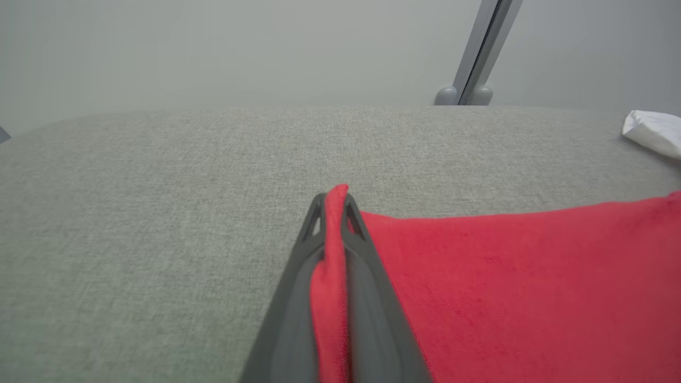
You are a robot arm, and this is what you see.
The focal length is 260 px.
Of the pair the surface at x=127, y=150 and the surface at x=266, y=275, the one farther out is the surface at x=127, y=150.
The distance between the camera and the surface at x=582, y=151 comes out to 18.8 centimeters.
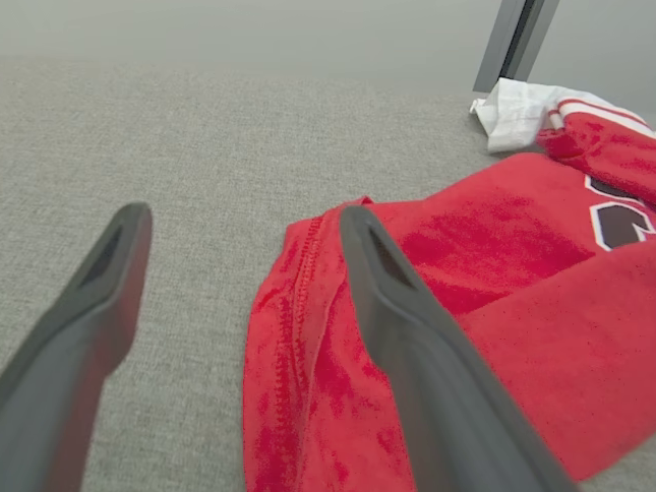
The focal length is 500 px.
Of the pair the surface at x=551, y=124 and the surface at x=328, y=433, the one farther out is the surface at x=551, y=124.
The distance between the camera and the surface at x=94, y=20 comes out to 65.6 centimeters.
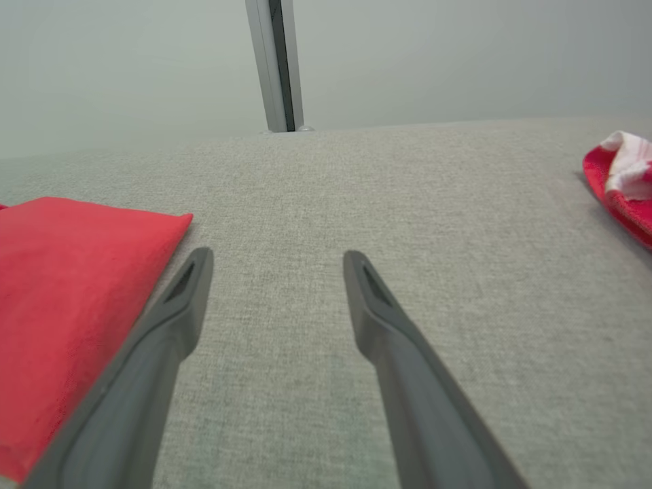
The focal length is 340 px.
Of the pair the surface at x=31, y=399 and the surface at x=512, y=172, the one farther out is the surface at x=512, y=172.
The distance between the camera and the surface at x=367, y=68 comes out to 57.2 centimeters.
